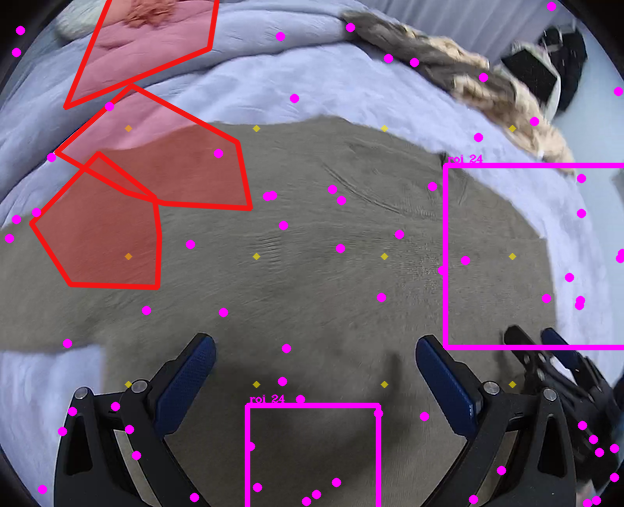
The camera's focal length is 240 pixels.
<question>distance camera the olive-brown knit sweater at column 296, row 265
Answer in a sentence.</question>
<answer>Relative to the camera, the olive-brown knit sweater at column 296, row 265 sits at a depth of 151 mm.</answer>
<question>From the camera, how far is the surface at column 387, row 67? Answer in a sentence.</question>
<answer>The surface at column 387, row 67 lies at roughly 326 mm from the camera.</answer>
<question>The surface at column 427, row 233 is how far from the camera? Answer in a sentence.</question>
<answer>The distance from the camera to the surface at column 427, row 233 is 185 mm.</answer>
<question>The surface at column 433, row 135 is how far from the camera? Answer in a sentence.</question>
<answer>Seen from the camera, the surface at column 433, row 135 lies at a depth of 242 mm.</answer>
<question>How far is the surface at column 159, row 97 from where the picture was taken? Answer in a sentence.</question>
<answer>The camera is separated from the surface at column 159, row 97 by 190 mm.</answer>
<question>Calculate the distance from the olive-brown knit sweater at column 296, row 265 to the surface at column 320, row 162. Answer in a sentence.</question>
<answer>The Euclidean distance from the olive-brown knit sweater at column 296, row 265 to the surface at column 320, row 162 measures 92 mm.</answer>
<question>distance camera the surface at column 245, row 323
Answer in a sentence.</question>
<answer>From the lens, the surface at column 245, row 323 is about 132 mm away.</answer>
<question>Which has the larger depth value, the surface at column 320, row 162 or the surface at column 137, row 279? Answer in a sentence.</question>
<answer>Seen from the camera, of the surface at column 320, row 162 and the surface at column 137, row 279 the further one is the surface at column 320, row 162.</answer>
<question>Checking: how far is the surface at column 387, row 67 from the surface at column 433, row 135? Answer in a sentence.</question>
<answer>Measured point to point, the surface at column 387, row 67 and the surface at column 433, row 135 are 232 mm apart.</answer>
